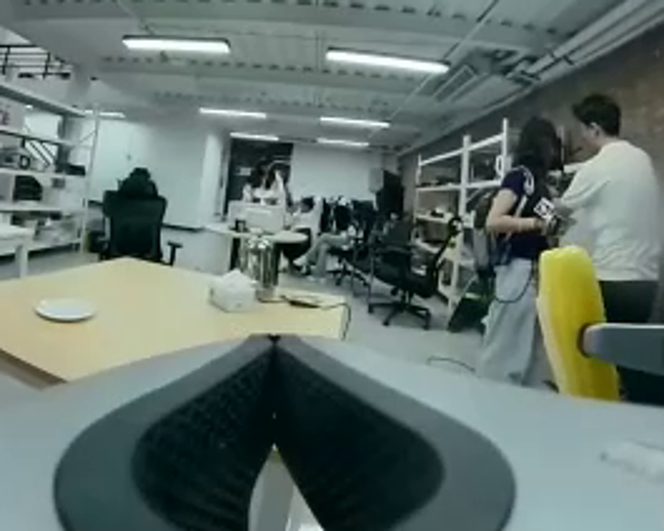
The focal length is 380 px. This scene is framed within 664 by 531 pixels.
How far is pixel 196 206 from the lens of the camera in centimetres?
528.8

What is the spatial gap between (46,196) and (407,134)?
16.643 feet

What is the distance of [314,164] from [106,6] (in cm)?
378.2

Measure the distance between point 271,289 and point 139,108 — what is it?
15.927ft

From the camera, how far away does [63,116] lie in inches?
147.78

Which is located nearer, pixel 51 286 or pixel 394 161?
pixel 51 286

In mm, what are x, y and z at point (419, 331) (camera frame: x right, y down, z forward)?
(785, 607, 3521)

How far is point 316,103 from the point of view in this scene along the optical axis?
5021 mm

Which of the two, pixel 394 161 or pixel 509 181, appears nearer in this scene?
pixel 509 181

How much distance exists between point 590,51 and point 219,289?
3321 mm

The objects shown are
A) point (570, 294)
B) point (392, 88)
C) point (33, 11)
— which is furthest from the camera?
point (392, 88)

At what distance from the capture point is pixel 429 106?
4.941 m

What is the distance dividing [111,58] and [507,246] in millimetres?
5258

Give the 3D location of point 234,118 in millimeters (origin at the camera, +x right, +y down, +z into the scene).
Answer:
(-1429, -2140, 5123)

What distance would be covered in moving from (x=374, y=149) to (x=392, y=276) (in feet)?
9.406

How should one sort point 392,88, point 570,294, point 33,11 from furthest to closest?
point 392,88, point 33,11, point 570,294

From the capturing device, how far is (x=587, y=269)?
11.21 inches

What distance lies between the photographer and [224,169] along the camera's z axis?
551.8 centimetres

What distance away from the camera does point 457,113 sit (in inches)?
202.15

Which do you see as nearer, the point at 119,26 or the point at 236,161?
the point at 119,26

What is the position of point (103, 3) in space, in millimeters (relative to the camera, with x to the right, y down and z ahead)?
(-2203, -2463, 2616)

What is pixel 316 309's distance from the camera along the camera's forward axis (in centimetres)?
133.4

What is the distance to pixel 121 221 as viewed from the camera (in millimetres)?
2757
